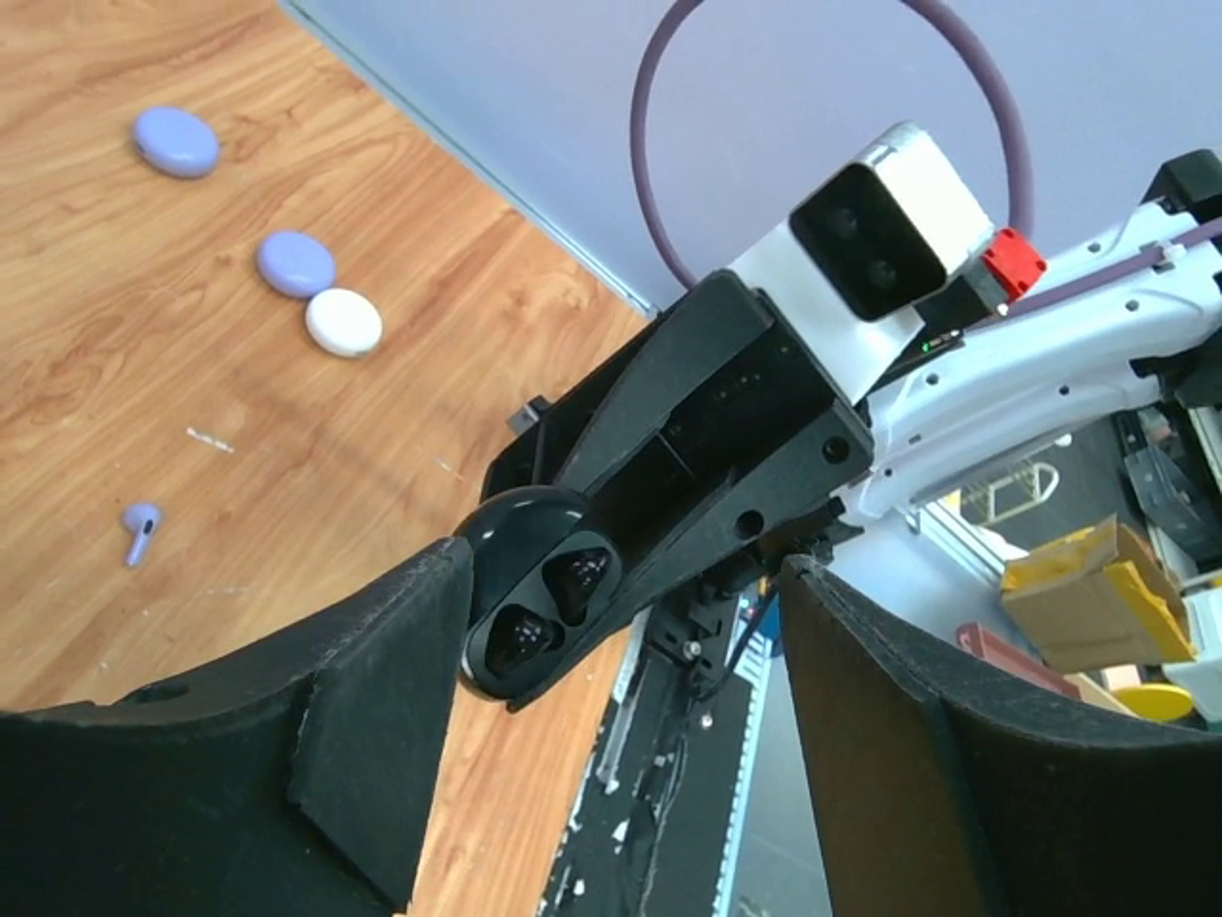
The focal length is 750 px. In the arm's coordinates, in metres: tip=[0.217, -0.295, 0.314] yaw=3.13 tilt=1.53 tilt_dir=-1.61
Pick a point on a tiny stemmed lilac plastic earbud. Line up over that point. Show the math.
Tiny stemmed lilac plastic earbud: at (142, 516)
Going straight down, the gripper lands at: (546, 611)
Error right in the image ≈ -0.101 m
Error up in the image ≈ 0.124 m
Image right, in the arm's axes = (cos(yaw), sin(yaw)) = (cos(3.13), sin(3.13)) = (-1.000, 0.012)
Image up, in the arm's axes = (-sin(yaw), cos(yaw)) = (-0.012, -1.000)
Move = error right × image right + error up × image up = -0.101 × (-1.000, 0.012) + 0.124 × (-0.012, -1.000) = (0.100, -0.125) m
Target = tip + move = (0.217, -0.295) + (0.100, -0.125) = (0.317, -0.420) m
Length of the move = √(0.100² + (-0.125)²) = 0.160 m
Lined up before the move (within 0.02 m)? 0.160 ≥ 0.02, so no
